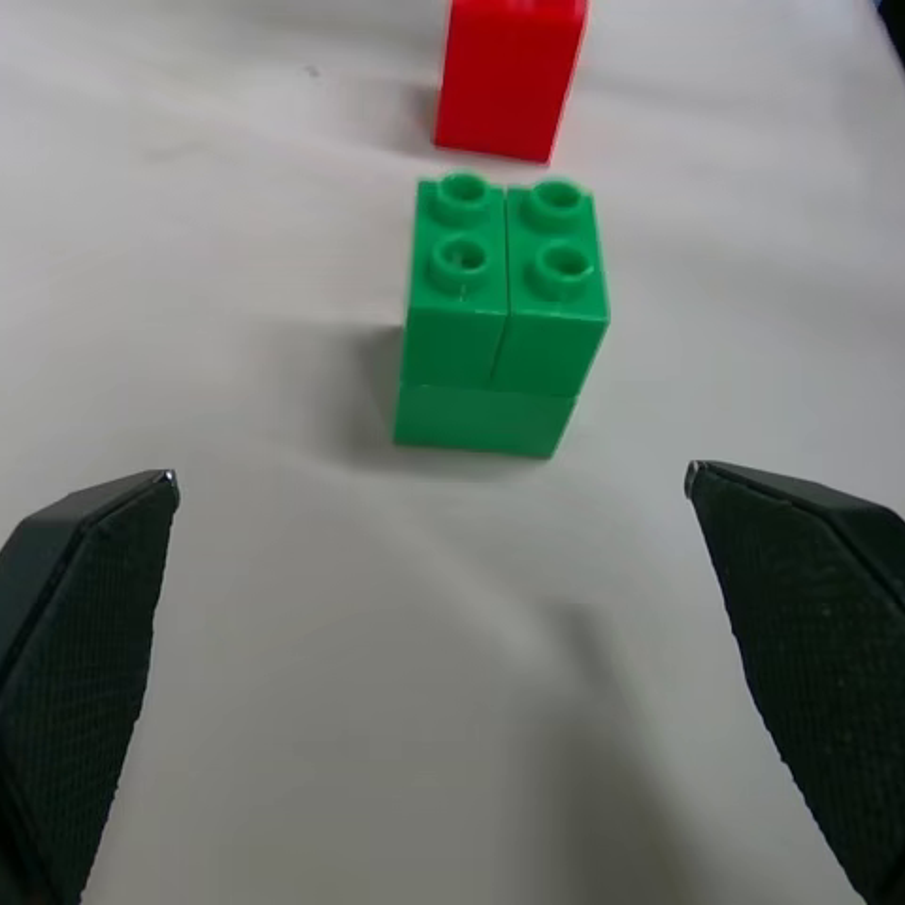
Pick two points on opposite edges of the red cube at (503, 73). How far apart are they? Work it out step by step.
True size ≈ 3.0 cm
Endpoints: (445, 66), (570, 82)
Size in pixels = √((570 - 445)² + (82 - 66)²) = 126 px
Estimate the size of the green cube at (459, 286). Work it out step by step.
True size ≈ 3.7 cm
Endpoints: (451, 383), (470, 175)
Size in pixels = √((470 - 451)² + (383 - 175)²) = 209 px
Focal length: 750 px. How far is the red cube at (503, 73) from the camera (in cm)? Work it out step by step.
Distance = focal length × true size / size in pixels = 750 × 3.0 / 126 = 17.9 cm
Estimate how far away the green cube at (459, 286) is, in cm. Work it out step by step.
Distance = focal length × true size / size in pixels = 750 × 3.7 / 209 = 13.3 cm
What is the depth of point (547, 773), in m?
0.11
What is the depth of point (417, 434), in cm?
13.9
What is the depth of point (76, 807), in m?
0.07
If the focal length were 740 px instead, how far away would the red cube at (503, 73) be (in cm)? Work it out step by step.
Distance = focal length × true size / size in pixels = 740 × 3.0 / 126 = 17.6 cm
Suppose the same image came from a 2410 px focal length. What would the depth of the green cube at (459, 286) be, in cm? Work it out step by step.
Distance = focal length × true size / size in pixels = 2410 × 3.7 / 209 = 42.7 cm
